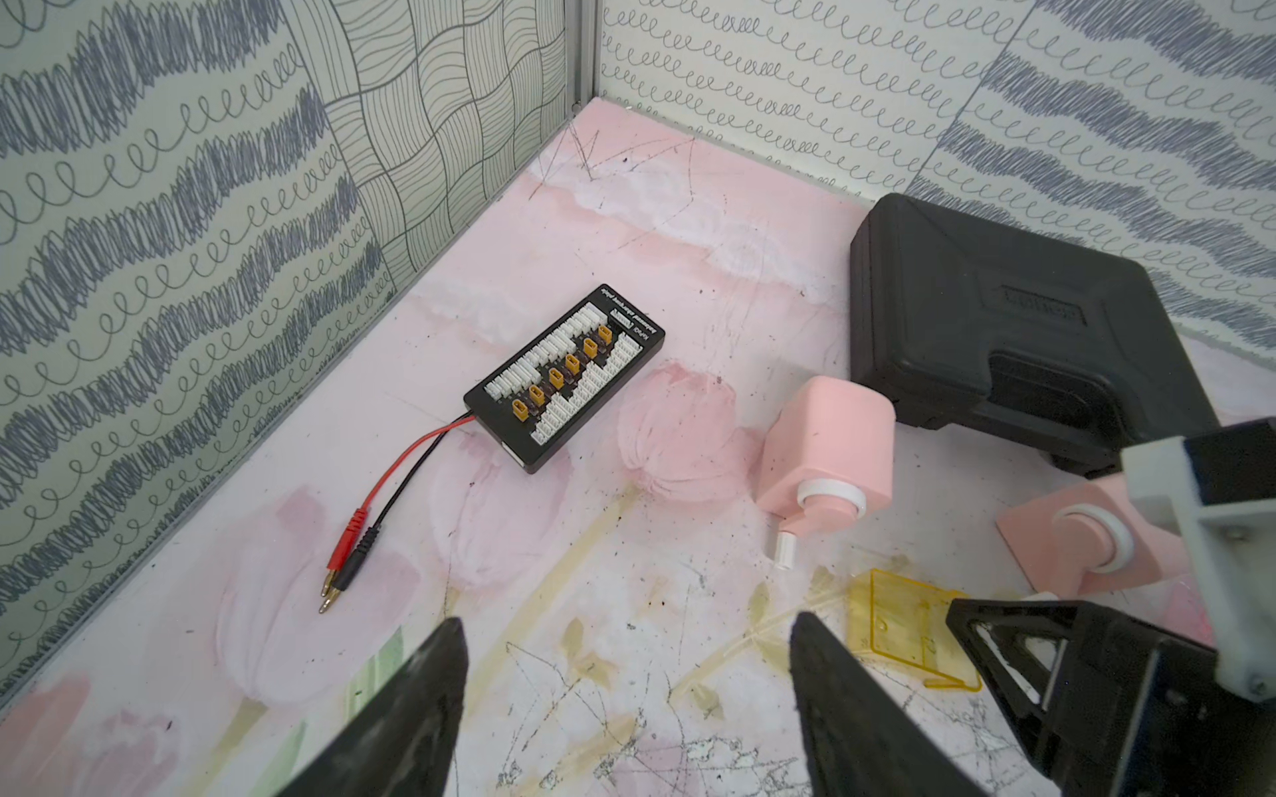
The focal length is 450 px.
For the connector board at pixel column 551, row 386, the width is 7.0 cm.
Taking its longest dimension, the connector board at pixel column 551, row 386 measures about 14.1 cm.
